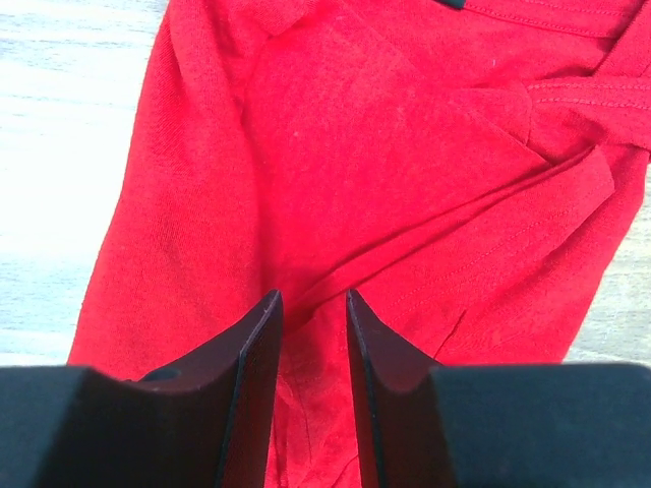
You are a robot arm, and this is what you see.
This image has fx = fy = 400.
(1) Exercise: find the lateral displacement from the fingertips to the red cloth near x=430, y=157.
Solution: right by 2.0 in
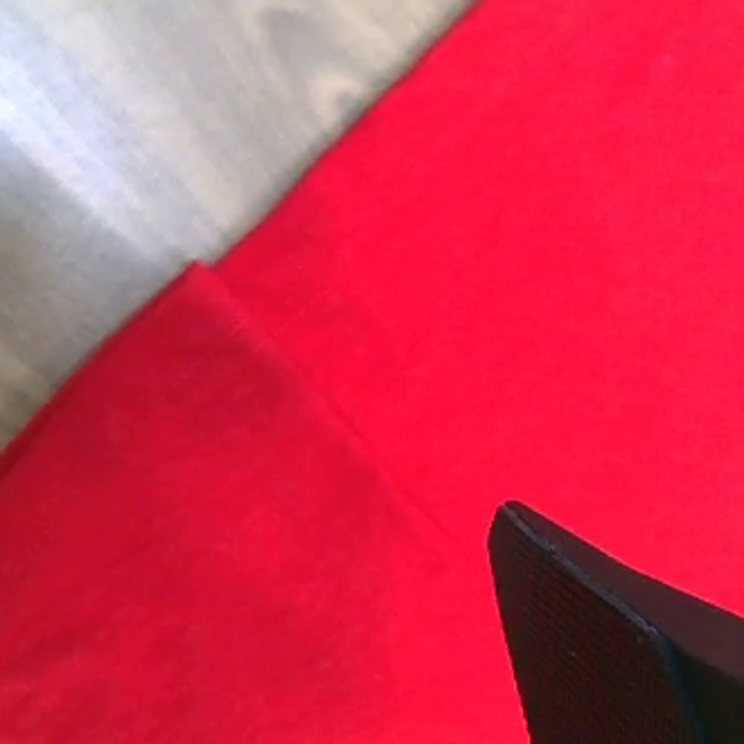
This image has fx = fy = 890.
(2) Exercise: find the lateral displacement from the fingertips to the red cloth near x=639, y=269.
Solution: right by 4.0 in
